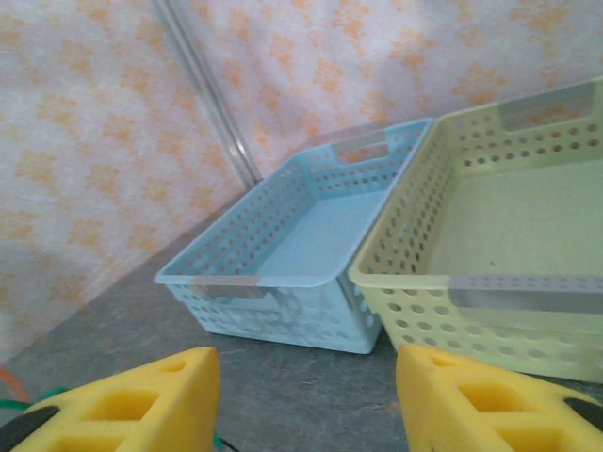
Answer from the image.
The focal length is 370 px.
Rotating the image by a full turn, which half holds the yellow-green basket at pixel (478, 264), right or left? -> right
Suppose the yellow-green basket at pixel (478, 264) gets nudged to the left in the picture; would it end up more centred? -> yes
